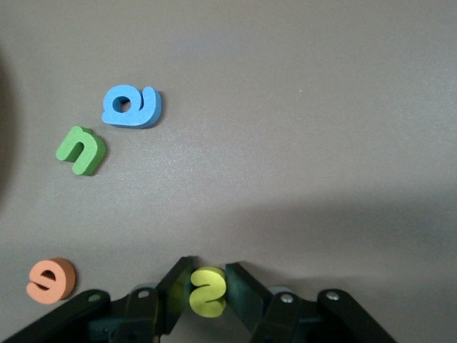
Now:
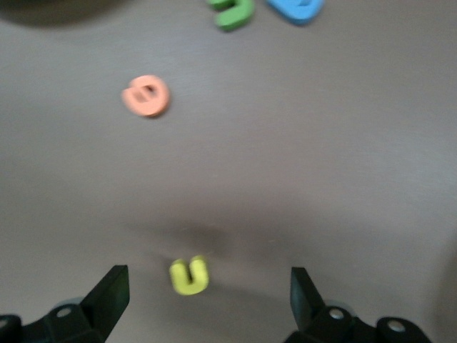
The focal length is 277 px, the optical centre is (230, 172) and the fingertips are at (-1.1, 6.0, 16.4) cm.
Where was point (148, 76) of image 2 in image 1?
[41, 262]
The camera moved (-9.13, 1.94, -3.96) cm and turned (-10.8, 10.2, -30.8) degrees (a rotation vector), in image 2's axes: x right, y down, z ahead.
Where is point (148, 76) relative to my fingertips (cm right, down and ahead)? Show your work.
In image 1: (41, 262)
Lens distortion: small
Corrected for the turn = (41, 262) rotated by (10.8, -10.2, 30.8) degrees = (-48, 81)
Shift in x = -48 − 148 = -196 px
Pixels from centre = -48 − 230 = -278 px
Depth = (focal length × move right − pixels from centre × move ahead) ÷ shift = (277 × (-9.13) − (-278) × (-3.96)) ÷ (-196) = (-2529.01 − 1100.88) ÷ (-196) = -3629.89 ÷ (-196) = 18.5 cm
Right of the camera = (x − centre x) × depth ÷ focal length = (148 − 230) × 18.5 ÷ 277 = -5.5 cm
Down from the camera = (y − centre y) × depth ÷ focal length = (76 − 172) × 18.5 ÷ 277 = -6.4 cm
From the fingertips = (right, down, depth) − fingertips = (-5.5, -6.4, 18.5) − (-1.1, 6.0, 16.4) = (-4.4, -12.4, 2.1) cm
Would closing now pinch that exact spot? no
